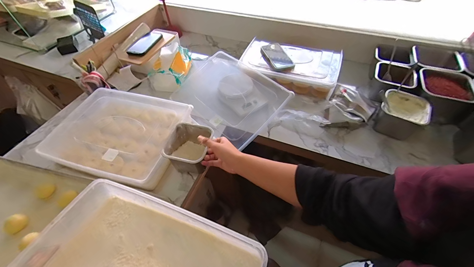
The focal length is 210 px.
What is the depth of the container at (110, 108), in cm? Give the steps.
Opposite edges: (50, 132), (169, 165)
Actual span ≈ 37.6 cm
Span in the image = √((169 - 50)² + (165 - 132)²) = 123 px
Depth = focal length × actual span / span in the image = 210 × 37.6 / 123 = 64.2 cm
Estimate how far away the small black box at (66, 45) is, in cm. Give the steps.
Opposite edges: (56, 48), (78, 43)
Actual span ≈ 11.0 cm
Span in the image = √((78 - 56)² + (48 - 43)²) = 23 px
Depth = focal length × actual span / span in the image = 210 × 11.0 / 23 = 100.4 cm
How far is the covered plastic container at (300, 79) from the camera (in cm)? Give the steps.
Opposite edges: (239, 60), (339, 75)
Actual span ≈ 40.7 cm
Span in the image = √((339 - 239)² + (75 - 60)²) = 101 px
Depth = focal length × actual span / span in the image = 210 × 40.7 / 101 = 84.6 cm
